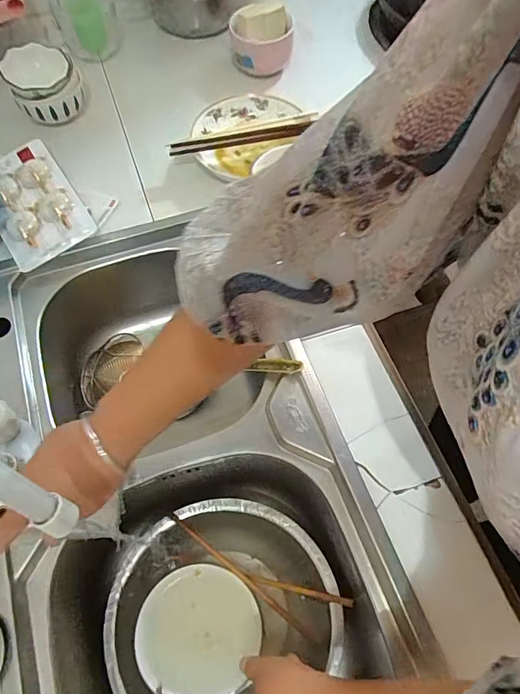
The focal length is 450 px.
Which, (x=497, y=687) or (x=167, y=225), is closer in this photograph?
(x=497, y=687)

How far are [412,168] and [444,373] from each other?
0.154 metres

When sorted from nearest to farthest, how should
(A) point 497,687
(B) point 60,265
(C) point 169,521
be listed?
(A) point 497,687 < (C) point 169,521 < (B) point 60,265

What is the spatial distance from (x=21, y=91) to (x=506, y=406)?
0.801 m

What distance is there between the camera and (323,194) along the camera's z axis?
0.290m

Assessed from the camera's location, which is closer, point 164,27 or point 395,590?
point 395,590

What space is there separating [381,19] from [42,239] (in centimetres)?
74.9

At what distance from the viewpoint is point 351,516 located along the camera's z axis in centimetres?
48.9

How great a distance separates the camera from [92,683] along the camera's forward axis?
1.513 feet

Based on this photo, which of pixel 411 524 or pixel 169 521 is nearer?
pixel 411 524

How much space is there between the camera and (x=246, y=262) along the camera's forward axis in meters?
0.318

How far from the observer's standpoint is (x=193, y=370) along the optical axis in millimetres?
346

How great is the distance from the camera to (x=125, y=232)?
65.7cm

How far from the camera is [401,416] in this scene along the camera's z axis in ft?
1.742

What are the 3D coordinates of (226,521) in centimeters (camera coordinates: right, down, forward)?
(-4.6, 24.4, 60.4)

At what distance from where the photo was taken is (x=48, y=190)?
65.3 cm

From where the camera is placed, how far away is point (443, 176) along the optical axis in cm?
22.3

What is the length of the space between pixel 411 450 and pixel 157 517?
1.086 feet

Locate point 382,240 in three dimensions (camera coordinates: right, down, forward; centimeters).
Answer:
(7.1, -6.1, 26.5)

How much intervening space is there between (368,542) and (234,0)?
0.903 m

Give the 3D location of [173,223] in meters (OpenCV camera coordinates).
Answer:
(-0.125, -0.175, 0.662)

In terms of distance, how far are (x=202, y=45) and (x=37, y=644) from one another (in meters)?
0.996

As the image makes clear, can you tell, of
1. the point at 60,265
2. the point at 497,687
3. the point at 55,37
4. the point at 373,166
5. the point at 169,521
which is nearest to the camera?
the point at 373,166
